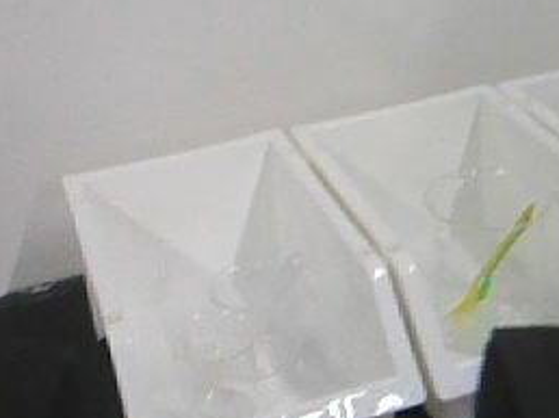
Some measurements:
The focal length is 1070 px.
Q: Find the distance between the surface at x=167, y=269 and the camera. Give it in inches.
A: The camera is 29.2 inches from the surface at x=167, y=269.
Q: Find the depth of the surface at x=174, y=321. Give it in inches.
A: Estimated at 27.7 inches.
Q: Could you work out the distance between the surface at x=174, y=321 and the surface at x=167, y=269? Give it in inches.
A: I get 1.9 inches.
Q: Quick check: how far is the surface at x=332, y=354 from the surface at x=345, y=247? Give it in inches.
A: Roughly 2.8 inches in a straight line.
Q: Say whether the surface at x=139, y=85 is located less than 70 inches from the camera that shot this. Return a boolean.
A: True
